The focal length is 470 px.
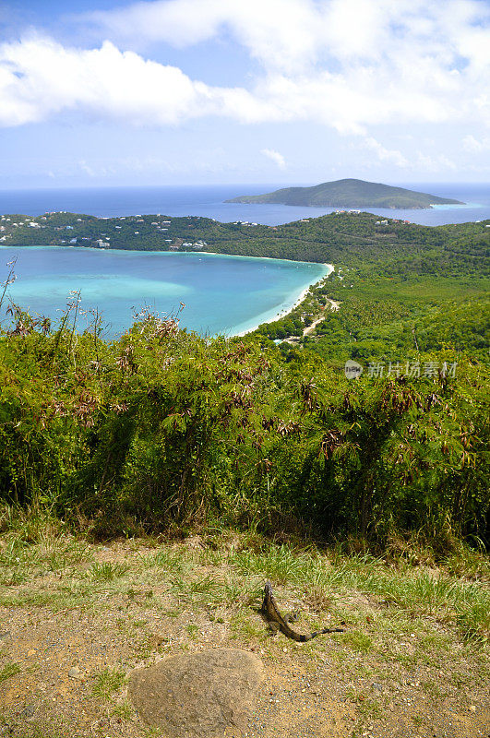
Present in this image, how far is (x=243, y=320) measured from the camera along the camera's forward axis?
4122 centimetres

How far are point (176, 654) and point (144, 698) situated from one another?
26cm

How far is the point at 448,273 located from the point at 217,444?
184 feet

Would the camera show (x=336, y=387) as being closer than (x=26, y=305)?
Yes

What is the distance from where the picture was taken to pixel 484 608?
8.02 ft

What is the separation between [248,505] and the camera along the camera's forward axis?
339cm

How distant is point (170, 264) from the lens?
65.4 m

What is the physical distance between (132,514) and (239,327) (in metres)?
35.1

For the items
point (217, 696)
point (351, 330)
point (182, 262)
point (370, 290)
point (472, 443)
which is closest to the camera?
point (217, 696)

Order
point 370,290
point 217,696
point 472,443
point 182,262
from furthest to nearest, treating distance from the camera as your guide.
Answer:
point 182,262 > point 370,290 > point 472,443 > point 217,696

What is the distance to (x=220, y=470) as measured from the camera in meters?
3.41

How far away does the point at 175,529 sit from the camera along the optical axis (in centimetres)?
323

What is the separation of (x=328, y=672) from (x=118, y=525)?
1.76 metres

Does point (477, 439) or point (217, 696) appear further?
point (477, 439)

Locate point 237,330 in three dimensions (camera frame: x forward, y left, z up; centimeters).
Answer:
(3684, 58, 301)

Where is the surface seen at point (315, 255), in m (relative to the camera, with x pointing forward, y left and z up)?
(68.38, -10.23, 16.48)

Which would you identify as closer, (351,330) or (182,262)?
(351,330)

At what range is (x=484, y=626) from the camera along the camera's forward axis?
7.64ft

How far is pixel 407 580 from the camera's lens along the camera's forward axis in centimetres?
276

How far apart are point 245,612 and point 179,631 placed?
0.34 m

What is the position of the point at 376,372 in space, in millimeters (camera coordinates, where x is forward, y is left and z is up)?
(3260, -911, -22)

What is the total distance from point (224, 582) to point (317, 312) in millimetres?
40536

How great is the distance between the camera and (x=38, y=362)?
3.70 m
